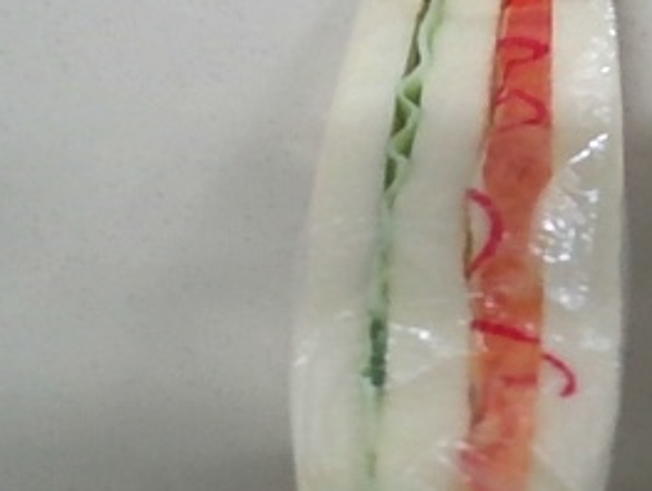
Point x=638, y=479 — depth? -> roughly 207 millimetres
Point x=83, y=311 further away than point x=608, y=202? Yes or no? -> yes
Could you estimate how far point x=526, y=21 is from the camera? -> roughly 167 millimetres
How far is point x=638, y=479 to point x=588, y=65? -> roughly 101 millimetres
Give the depth of point x=588, y=65 relative to the camera. -> roughly 158 millimetres
Next: point x=350, y=192 or point x=145, y=350, which is closer to the camera? -> point x=350, y=192
